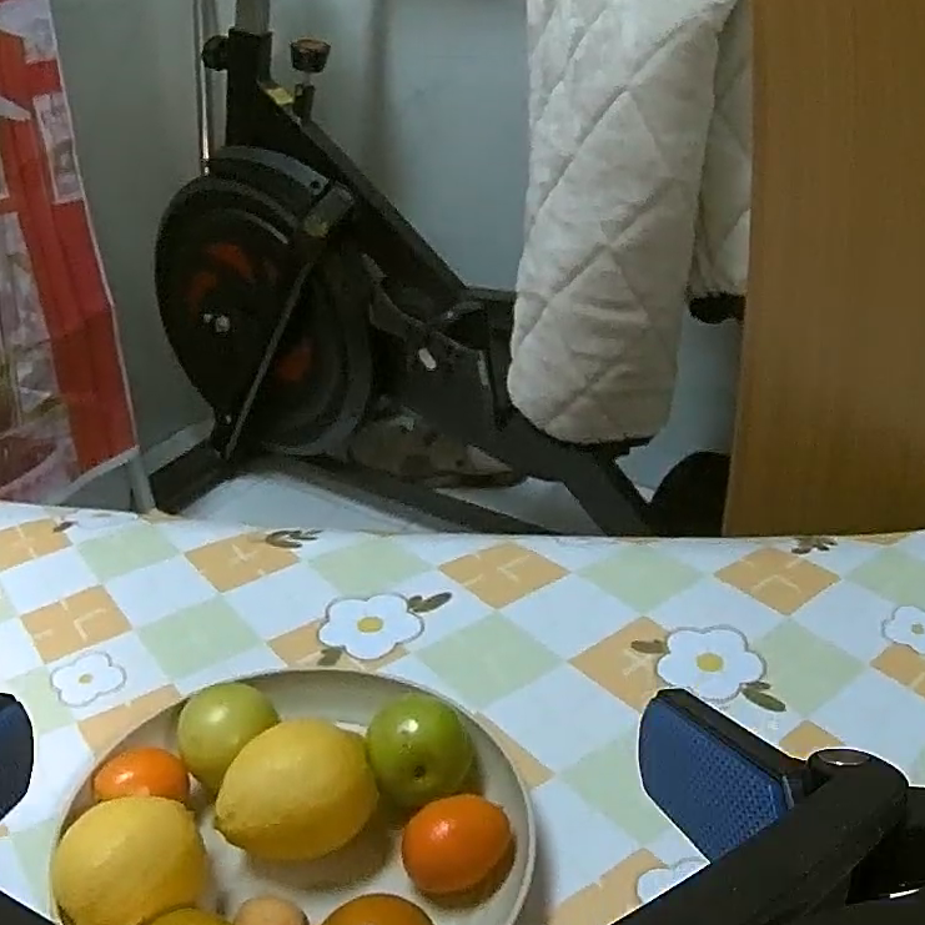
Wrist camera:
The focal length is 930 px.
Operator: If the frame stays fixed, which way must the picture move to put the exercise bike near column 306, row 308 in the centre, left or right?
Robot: Right.
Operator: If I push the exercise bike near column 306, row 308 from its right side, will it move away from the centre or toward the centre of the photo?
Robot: Away from the centre.
